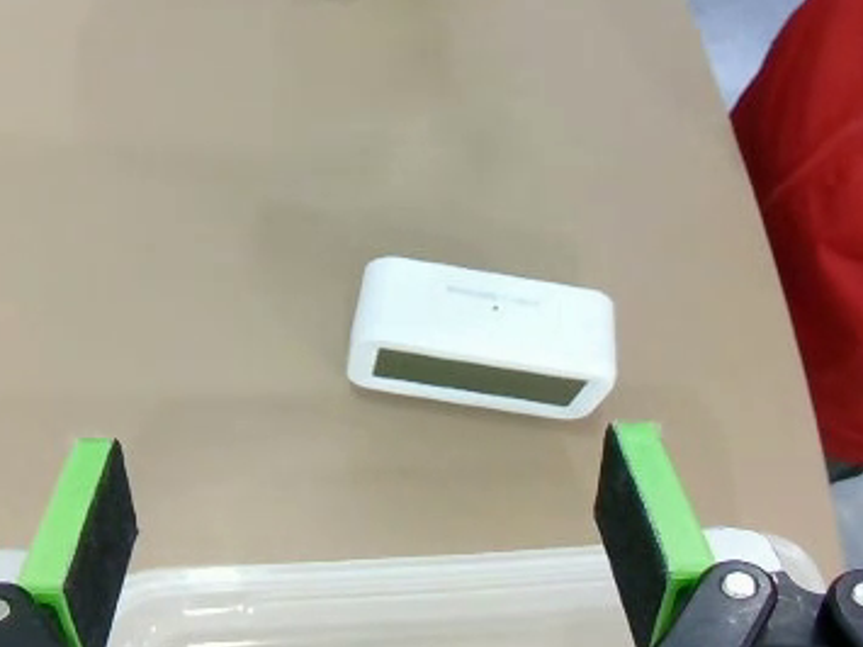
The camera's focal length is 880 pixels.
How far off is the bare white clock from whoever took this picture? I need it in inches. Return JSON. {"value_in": 16.9}
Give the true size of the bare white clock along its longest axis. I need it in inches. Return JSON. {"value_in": 5.3}
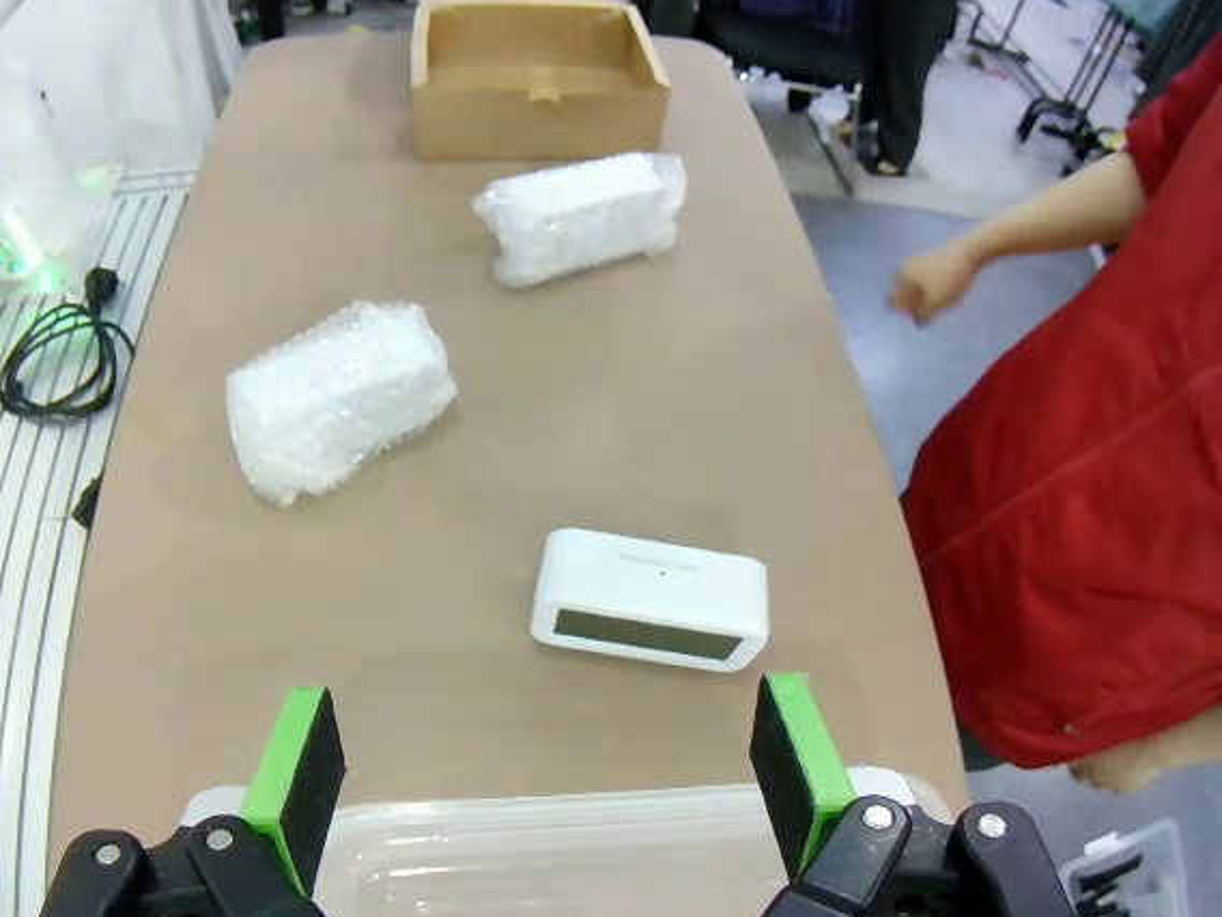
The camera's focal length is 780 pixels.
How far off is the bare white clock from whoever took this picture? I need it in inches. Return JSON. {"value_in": 16.9}
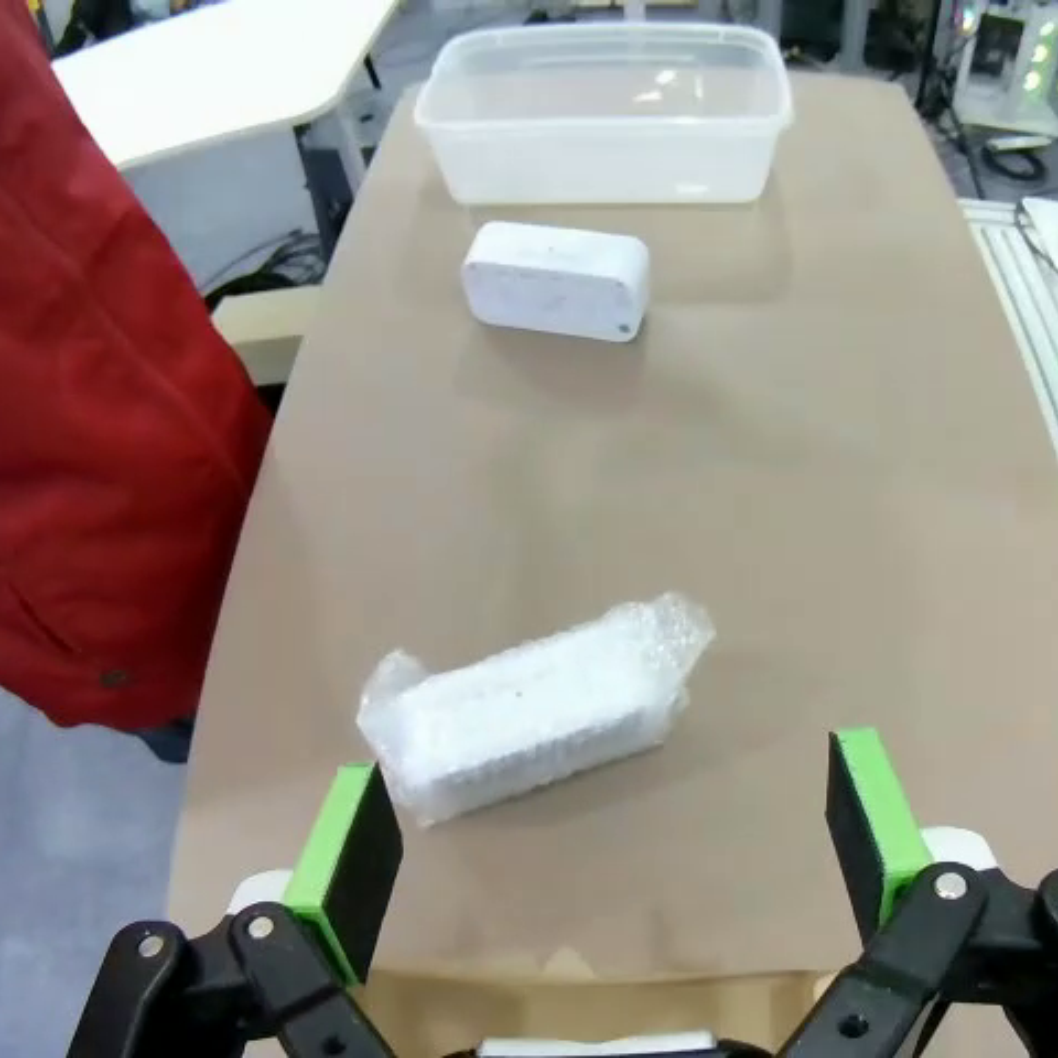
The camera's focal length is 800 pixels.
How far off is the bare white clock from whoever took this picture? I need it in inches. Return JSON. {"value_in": 22.1}
